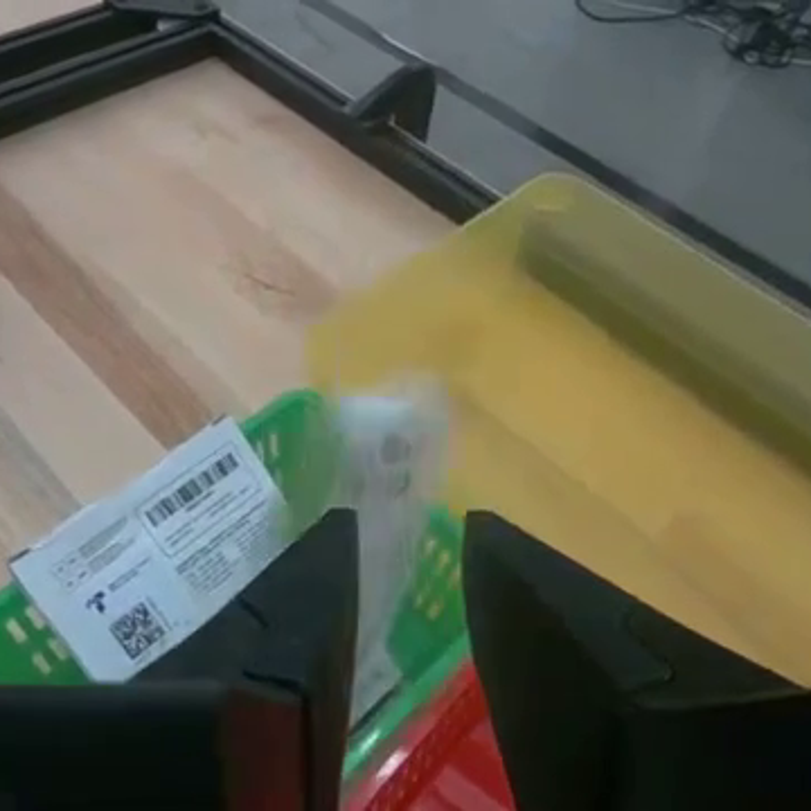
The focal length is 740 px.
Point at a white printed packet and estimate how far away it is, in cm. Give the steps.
Location: (163, 550)
Edge pixels: (54, 630), (269, 477)
Apparent span = √((269 − 54)² + (630 − 477)²) = 264 px
Actual span ≈ 8.3 cm
Depth = focal length × actual span ÷ apparent span = 740 × 8.3 ÷ 264 = 23.3 cm
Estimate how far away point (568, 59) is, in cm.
192.4
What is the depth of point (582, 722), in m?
0.07
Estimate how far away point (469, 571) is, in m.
0.10
